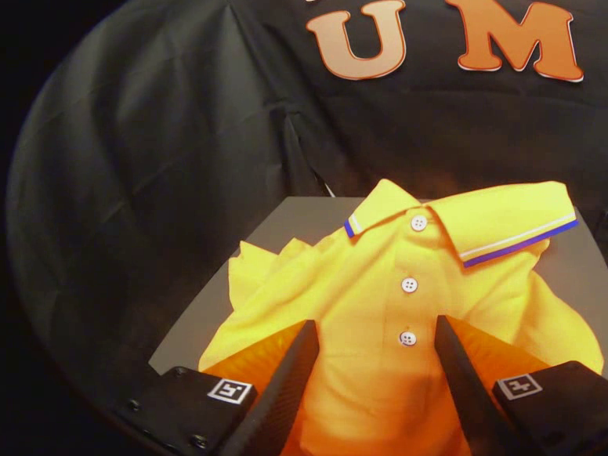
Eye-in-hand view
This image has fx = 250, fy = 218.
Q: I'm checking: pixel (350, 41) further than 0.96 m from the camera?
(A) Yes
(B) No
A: B
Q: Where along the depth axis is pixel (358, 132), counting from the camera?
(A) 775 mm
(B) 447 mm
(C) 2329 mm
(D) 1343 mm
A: A
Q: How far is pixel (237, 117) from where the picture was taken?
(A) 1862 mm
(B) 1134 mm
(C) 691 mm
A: C
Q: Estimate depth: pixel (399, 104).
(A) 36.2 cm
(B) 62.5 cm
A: B
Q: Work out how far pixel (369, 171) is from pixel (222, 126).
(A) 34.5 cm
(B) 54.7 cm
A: B
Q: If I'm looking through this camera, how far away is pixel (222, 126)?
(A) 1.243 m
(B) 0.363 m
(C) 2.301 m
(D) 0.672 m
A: D
